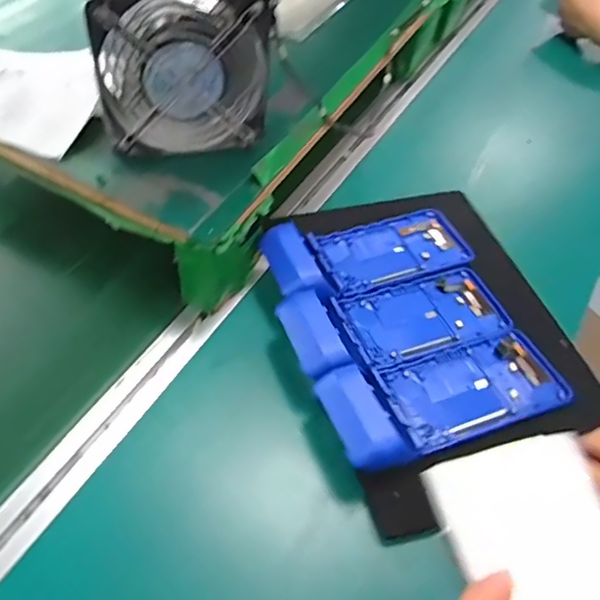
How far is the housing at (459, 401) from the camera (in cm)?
46.9
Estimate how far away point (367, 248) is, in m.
0.550
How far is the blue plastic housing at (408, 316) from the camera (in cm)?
51.6
